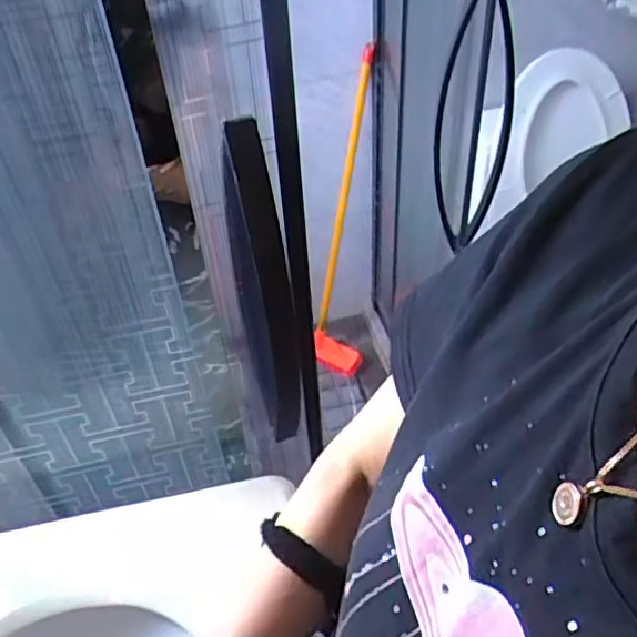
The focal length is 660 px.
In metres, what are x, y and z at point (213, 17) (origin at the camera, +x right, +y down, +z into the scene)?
(-0.080, -0.229, 0.504)

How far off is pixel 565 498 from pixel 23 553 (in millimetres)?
670

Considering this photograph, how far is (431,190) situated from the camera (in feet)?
4.712

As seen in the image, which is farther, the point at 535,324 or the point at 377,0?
the point at 377,0

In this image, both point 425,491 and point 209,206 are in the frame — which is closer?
point 425,491

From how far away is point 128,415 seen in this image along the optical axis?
2.413ft

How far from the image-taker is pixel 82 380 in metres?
0.687

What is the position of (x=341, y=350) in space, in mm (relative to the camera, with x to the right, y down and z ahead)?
(63, 87, 1824)

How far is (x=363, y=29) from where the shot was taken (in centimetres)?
144.4

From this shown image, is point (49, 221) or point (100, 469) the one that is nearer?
point (49, 221)

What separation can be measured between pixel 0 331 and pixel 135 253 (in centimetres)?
15.2

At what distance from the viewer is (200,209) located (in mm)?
601

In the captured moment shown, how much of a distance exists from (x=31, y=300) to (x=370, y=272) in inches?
53.34

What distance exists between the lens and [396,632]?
0.297 m

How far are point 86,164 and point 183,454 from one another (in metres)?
0.398

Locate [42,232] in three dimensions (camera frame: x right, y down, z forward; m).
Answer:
(-0.233, -0.073, 0.560)

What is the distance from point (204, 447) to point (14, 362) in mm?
251

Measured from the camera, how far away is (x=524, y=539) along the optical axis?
0.819ft

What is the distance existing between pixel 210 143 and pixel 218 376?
263mm

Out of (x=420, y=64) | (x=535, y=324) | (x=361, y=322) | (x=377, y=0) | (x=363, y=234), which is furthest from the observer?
(x=361, y=322)

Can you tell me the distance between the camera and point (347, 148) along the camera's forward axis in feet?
5.362

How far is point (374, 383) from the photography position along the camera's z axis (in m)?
1.921

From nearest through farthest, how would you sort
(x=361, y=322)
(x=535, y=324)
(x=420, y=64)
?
(x=535, y=324)
(x=420, y=64)
(x=361, y=322)
